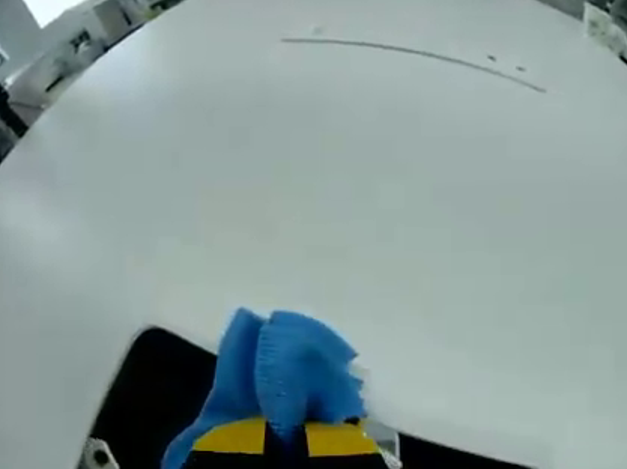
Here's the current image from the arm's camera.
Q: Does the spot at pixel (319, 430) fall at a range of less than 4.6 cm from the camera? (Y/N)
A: N.
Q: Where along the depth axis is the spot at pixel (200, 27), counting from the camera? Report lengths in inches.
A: Roughly 16.8 in.
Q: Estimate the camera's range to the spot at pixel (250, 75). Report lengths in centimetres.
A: Roughly 28.8 cm.
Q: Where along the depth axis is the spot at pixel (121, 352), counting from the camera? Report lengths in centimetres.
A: Roughly 14.9 cm.
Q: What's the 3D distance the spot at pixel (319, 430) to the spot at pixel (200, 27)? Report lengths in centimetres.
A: Roughly 56.7 cm.
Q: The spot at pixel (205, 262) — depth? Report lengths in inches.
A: Roughly 6.9 in.
